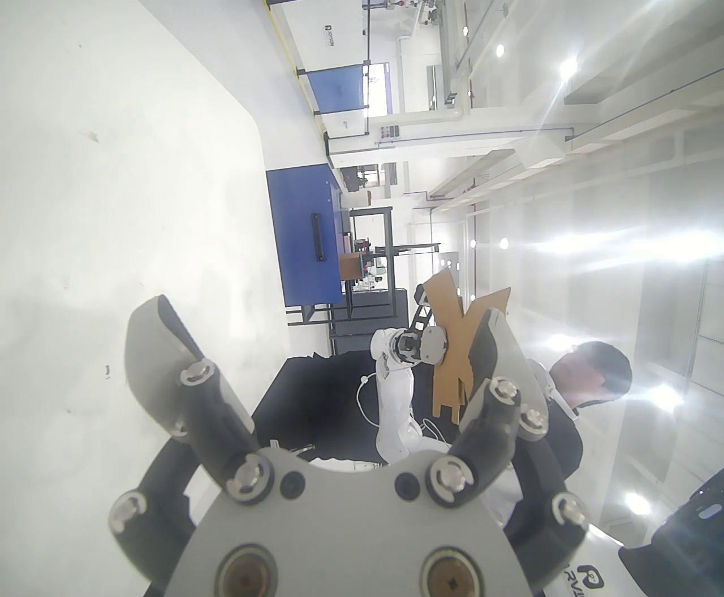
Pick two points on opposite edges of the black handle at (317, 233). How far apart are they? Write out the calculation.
Real span ~ 13.8 cm
Edge pixels: (315, 212), (320, 261)
Span in the image = sqrt((320 - 315)**2 + (261 - 212)**2) = 49 px
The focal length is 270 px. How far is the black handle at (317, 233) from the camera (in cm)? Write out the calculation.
Depth = focal length * real span / span in the image = 270 * 13.8 / 49 = 76.0 cm
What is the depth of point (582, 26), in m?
3.384
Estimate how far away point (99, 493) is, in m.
0.200
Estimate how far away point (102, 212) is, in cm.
23.2
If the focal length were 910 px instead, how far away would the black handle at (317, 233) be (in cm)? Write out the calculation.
Depth = focal length * real span / span in the image = 910 * 13.8 / 49 = 256.3 cm
